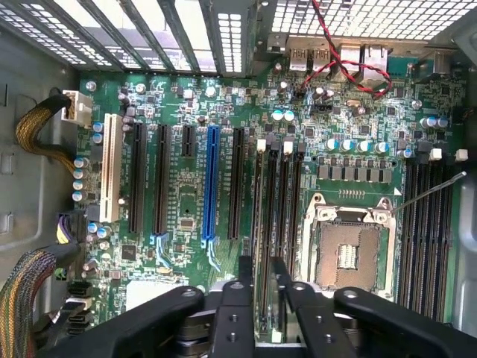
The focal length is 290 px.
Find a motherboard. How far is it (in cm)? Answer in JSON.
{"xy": [203, 171], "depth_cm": 24.5}
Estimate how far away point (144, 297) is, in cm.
24.0
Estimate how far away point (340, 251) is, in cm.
24.2
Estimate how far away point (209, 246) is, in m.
0.23
